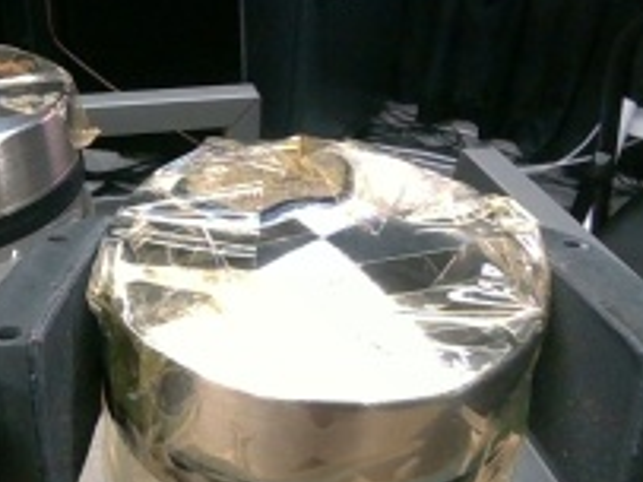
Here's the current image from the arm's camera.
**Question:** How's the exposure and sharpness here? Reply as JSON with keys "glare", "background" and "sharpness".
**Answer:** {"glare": "strong, top of the round object is blown out", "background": "dark", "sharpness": "soft"}

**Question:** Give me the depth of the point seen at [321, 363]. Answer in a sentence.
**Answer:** Along the camera's viewing axis, the point seen at [321, 363] is 0.063 m out.

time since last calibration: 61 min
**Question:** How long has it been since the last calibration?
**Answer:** 61 minutes

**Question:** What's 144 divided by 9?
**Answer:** 144 divided by 9 is 16.

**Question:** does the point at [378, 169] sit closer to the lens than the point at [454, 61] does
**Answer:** Yes

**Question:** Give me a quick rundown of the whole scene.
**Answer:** A large round object wrapped in shiny, wrinkled, yellowish clear film sits between dark grey frame pieces, with a black and white pattern on its top. Part of another round, metallic-looking object is at the left edge. The background is dark, with some pale cable-like strands behind the frame on the right.

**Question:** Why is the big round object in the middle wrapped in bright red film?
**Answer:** The film around it isn't red, it's clear with a yellowish tint.

